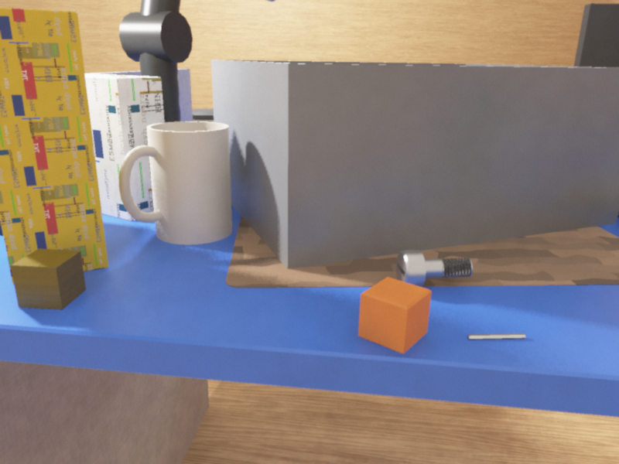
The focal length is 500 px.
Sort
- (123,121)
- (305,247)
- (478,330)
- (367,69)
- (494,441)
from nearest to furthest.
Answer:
1. (478,330)
2. (367,69)
3. (305,247)
4. (123,121)
5. (494,441)

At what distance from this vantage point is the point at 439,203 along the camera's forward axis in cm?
47.7

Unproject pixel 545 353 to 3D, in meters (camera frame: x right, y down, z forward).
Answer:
(0.150, 0.077, 0.320)

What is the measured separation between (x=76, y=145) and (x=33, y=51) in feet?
0.237

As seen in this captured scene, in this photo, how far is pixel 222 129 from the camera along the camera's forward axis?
47.9 cm

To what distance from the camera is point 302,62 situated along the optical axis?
0.683 metres

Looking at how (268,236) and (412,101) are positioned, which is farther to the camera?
(268,236)

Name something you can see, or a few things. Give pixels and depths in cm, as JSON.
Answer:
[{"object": "block", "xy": [49, 278], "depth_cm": 35.4}, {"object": "bolt", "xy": [429, 268], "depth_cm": 39.8}, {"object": "box", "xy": [46, 140], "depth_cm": 38.3}, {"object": "mug", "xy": [184, 182], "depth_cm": 47.2}]

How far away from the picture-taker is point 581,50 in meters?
2.323

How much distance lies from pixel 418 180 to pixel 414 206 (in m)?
0.025

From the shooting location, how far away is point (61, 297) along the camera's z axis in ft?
1.181

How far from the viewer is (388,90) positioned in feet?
1.381

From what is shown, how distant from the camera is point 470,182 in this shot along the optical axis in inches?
19.03

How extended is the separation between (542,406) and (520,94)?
0.960 feet

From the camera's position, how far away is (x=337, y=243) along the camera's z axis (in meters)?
0.449

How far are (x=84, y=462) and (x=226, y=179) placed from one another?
0.712 m

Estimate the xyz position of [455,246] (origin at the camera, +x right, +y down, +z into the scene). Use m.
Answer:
(0.145, 0.014, 0.500)

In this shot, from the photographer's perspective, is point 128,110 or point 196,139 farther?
point 128,110
